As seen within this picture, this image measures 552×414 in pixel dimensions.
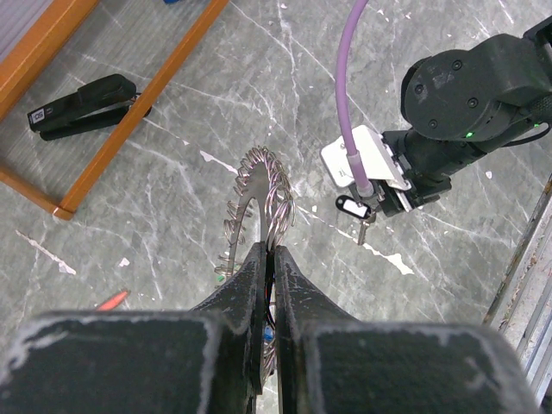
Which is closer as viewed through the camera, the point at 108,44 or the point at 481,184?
the point at 481,184

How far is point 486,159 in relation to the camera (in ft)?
1.51

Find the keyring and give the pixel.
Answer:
[259, 194]

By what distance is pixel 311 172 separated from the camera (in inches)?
18.15

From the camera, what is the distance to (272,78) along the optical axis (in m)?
0.49

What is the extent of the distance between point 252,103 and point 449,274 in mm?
352

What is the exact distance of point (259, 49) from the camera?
0.50 metres

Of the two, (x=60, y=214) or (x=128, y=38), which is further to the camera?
(x=128, y=38)

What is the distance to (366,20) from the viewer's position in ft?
1.65

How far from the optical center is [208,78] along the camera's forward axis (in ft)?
1.61

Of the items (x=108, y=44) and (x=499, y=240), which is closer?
(x=499, y=240)

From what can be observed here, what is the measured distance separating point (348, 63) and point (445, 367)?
1.708 ft

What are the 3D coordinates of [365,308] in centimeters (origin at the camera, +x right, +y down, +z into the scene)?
(11.4, 12.6, 42.7)

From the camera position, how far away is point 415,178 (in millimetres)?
316

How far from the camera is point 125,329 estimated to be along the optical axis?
0.111 feet

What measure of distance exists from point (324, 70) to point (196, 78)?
0.615 ft

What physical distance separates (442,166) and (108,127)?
16.99 inches

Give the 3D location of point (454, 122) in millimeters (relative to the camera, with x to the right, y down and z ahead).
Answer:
(117, -57, 220)
